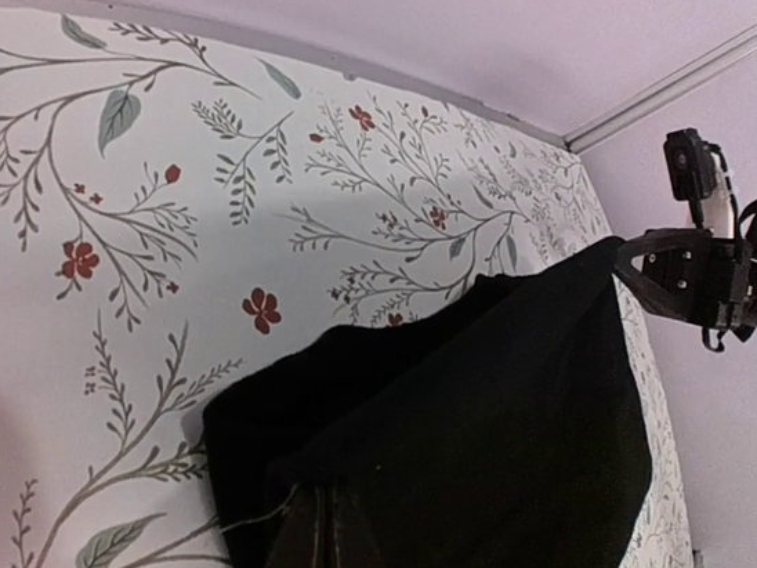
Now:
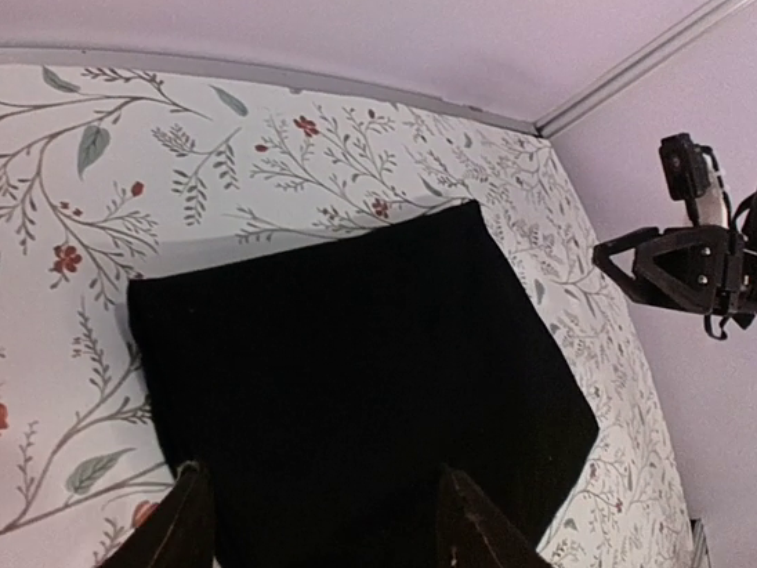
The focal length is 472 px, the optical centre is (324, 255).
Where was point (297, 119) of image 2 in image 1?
[353, 109]
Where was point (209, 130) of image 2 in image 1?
[258, 111]
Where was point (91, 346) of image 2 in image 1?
[110, 379]
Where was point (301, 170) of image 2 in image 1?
[359, 168]
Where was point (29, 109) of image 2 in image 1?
[42, 63]
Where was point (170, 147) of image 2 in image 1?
[213, 126]
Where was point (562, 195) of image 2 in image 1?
[593, 214]
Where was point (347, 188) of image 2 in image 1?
[405, 192]
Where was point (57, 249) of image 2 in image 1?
[67, 246]
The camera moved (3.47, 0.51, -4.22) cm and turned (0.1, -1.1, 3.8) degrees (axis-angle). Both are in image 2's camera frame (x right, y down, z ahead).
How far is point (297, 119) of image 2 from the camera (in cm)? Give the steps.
In image 1: (353, 109)
Lens distortion: small
With the camera's turn undone = (353, 109) rotated by (-0.1, 1.1, -3.8) degrees = (352, 108)
Shift in x = 352 − 297 = 55 px
Pixels from centre = 352 − 324 = 28 px
Depth = (focal length × move right − pixels from centre × move ahead) ÷ shift = (472 × 3.47 − 28 × (-4.22)) ÷ 55 = (1637.84 − (-118.16)) ÷ 55 = 1756 ÷ 55 = 31.9 cm
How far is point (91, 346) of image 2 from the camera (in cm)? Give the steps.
In image 1: (110, 379)
Lens distortion: too large to triangulate
Estimated depth ≈ 17.4 cm
